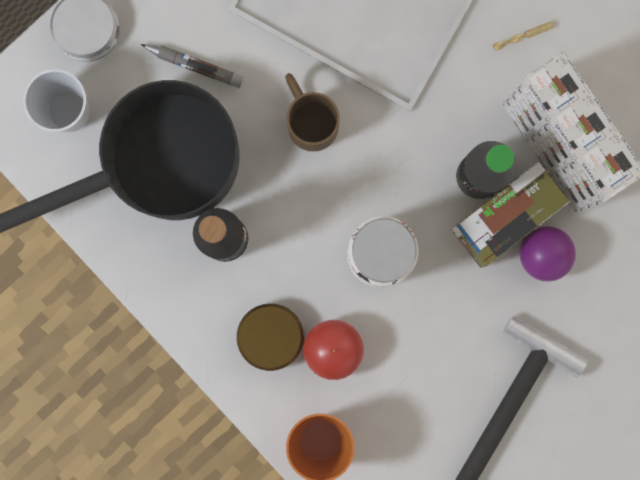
How much is the width of the ball at x=547, y=254? Round it. Write numbers in words.
seven centimetres
